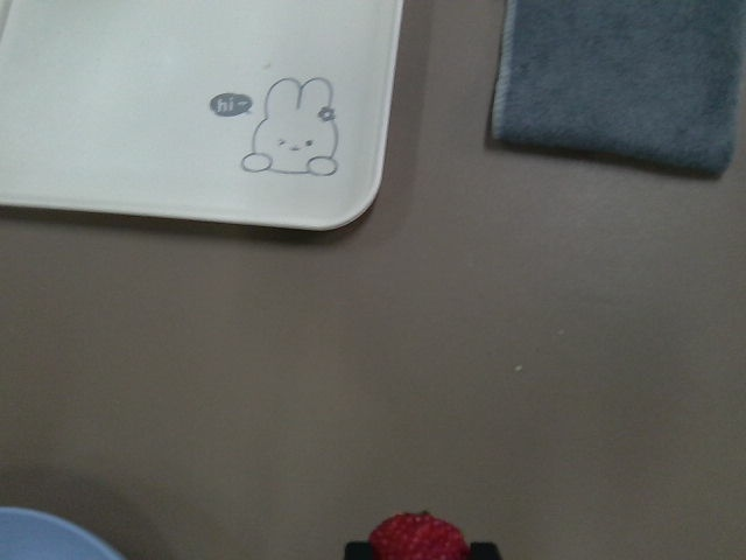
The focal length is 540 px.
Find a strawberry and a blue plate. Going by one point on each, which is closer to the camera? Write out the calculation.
Strawberry: at (408, 536), depth ≈ 14.3 cm
Blue plate: at (32, 536), depth ≈ 28.7 cm
Depths: 14.3 < 28.7
Closer: strawberry
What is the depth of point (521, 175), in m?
0.299
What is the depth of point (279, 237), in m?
0.317
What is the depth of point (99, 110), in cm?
35.7
